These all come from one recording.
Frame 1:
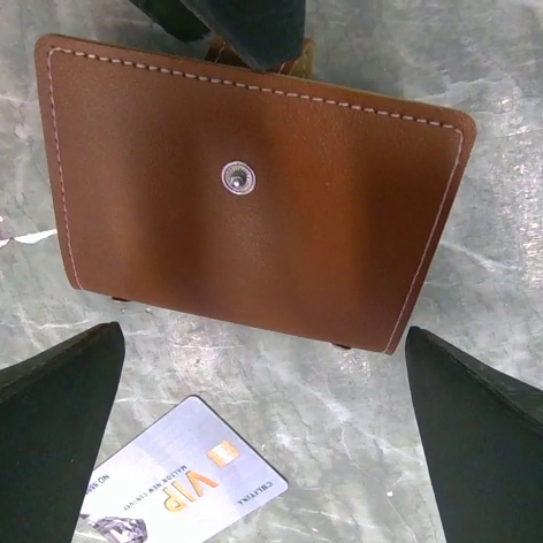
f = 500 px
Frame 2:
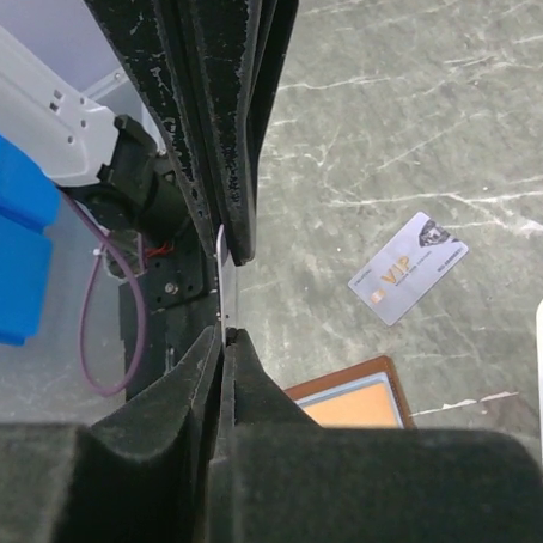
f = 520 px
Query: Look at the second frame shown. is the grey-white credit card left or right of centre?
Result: Right
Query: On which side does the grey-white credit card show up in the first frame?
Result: Left
